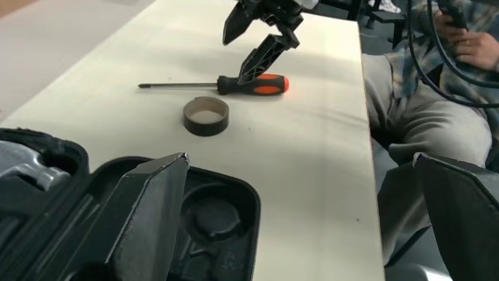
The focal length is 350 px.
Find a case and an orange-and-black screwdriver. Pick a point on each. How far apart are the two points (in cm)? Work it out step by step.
Case: at (126, 260), depth ≈ 6.2 cm
Orange-and-black screwdriver: at (266, 85), depth ≈ 43.5 cm
Gap in the image plane ≈ 10.1 cm
Depth gap = 43.5 - 6.2 = 37.3 cm
Distance = √(gap in the image plane² + depth gap²) = √(10.1² + 37.3²) = 38.6 cm
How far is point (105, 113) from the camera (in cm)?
37.2
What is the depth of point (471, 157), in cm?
77.3
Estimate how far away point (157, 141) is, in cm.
34.8
